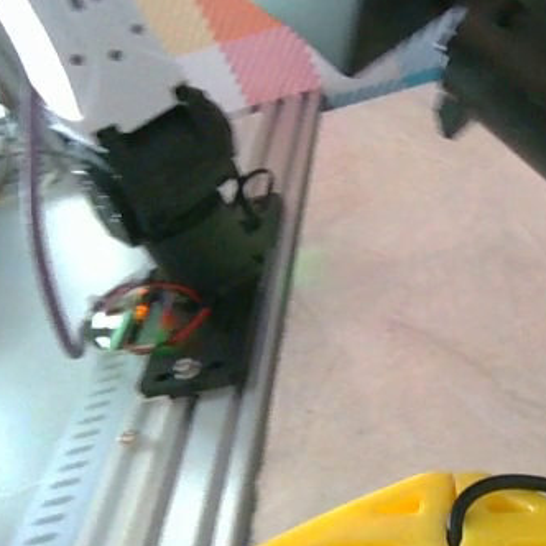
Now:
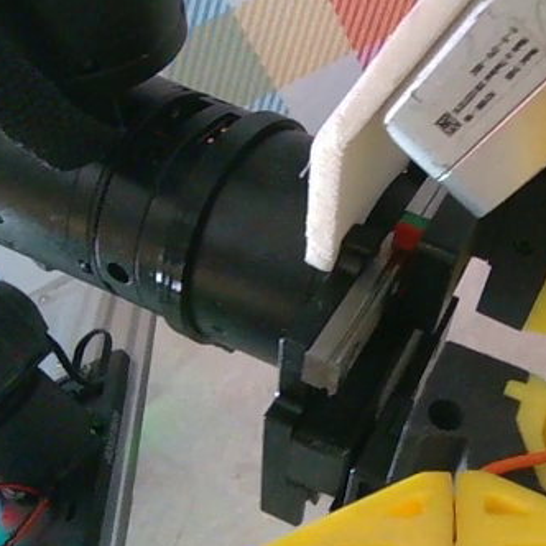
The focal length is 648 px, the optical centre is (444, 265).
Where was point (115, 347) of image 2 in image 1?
[275, 189]
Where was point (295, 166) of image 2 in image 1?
moved
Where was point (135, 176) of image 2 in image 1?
moved
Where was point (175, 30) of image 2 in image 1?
moved
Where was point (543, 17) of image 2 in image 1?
out of view
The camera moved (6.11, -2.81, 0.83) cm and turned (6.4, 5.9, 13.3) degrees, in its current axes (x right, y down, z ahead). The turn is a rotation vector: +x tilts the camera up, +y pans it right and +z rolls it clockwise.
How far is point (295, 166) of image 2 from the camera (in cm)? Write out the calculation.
In image 1: it moved, so can't triangulate
Depth ≈ 14.3 cm
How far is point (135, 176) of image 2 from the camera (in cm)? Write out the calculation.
In image 1: it moved, so can't triangulate
Depth ≈ 13.9 cm
